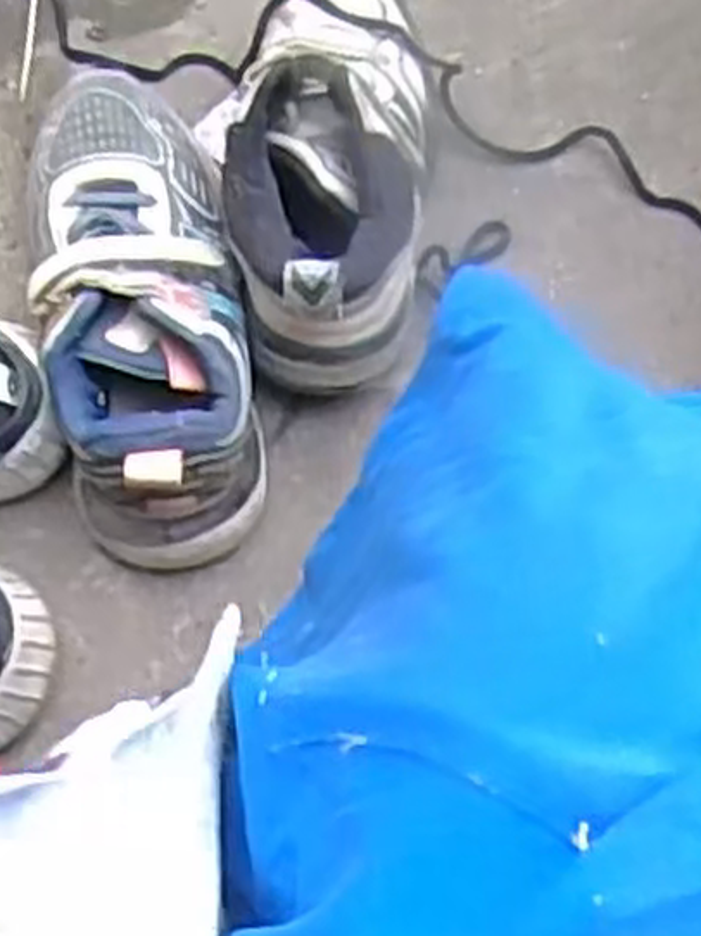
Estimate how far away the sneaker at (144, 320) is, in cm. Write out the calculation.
Edges: (87, 68), (198, 567)
True span parallel to the image plane ≈ 21.8 cm
Span in the image = √((198 − 87)² + (567 − 68)²) = 511 px
Focal length ≈ 1320 px
Distance from the camera = focal length × true span / span in the image = 1320 × 21.8 / 511 = 56.3 cm
